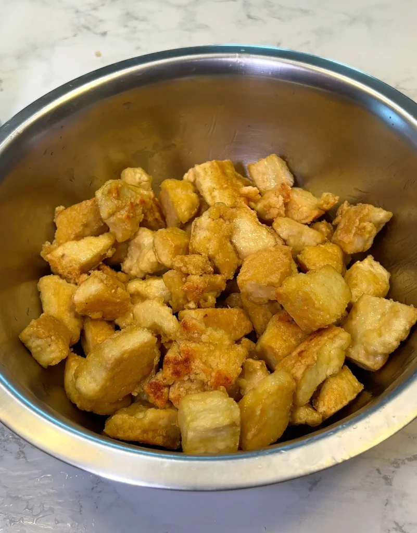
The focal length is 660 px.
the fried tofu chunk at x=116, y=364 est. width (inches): 1.1
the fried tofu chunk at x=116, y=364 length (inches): 1.8
